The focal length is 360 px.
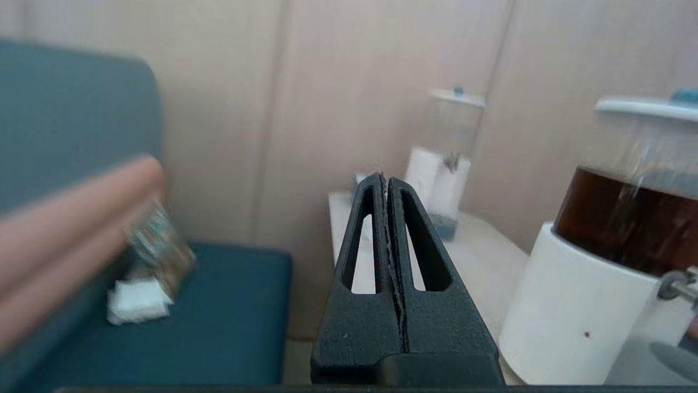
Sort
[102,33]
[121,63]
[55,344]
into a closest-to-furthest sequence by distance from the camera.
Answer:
1. [55,344]
2. [121,63]
3. [102,33]

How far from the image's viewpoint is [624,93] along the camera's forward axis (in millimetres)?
1581

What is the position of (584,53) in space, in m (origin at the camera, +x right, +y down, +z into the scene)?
(0.975, -0.608, 1.494)

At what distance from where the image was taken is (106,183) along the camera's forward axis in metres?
0.90

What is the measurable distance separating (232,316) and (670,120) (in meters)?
1.05

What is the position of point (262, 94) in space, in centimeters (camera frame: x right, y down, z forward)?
(-33.0, -39.2, 134.5)

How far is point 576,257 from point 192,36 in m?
1.30

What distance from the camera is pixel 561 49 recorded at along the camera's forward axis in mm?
1472

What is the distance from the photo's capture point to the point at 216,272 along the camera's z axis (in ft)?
4.07

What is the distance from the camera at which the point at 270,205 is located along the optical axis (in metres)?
1.50

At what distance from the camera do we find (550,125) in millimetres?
1575

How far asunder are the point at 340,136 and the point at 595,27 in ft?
3.72

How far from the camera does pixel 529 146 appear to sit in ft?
5.21

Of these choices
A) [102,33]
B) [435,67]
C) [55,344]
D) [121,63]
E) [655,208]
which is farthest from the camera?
[435,67]

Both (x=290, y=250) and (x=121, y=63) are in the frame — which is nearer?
(x=121, y=63)

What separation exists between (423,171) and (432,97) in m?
0.26

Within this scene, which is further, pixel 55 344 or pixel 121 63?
pixel 121 63

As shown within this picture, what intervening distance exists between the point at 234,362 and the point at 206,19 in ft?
3.58

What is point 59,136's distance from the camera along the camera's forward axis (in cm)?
75.6

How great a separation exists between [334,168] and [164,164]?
0.65m

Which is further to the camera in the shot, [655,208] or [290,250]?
[290,250]

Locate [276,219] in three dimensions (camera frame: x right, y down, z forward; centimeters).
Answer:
(-31.6, 8.6, 152.7)

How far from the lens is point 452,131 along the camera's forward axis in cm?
131.0
